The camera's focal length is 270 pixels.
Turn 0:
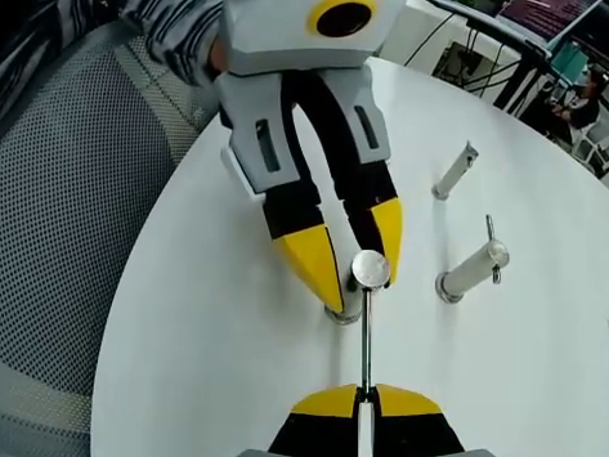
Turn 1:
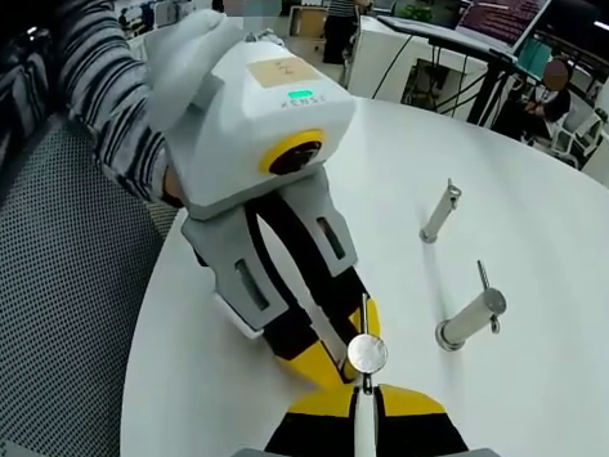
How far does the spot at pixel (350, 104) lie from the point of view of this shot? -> around 9.4 centimetres
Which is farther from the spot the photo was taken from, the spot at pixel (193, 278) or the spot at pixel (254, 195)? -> the spot at pixel (193, 278)
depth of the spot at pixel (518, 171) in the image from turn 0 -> around 30.2 centimetres
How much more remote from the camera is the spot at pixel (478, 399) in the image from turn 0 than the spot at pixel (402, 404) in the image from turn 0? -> around 6.1 centimetres
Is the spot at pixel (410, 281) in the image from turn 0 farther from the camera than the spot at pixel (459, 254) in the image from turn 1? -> no
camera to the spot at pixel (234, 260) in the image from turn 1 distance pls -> around 12.6 centimetres
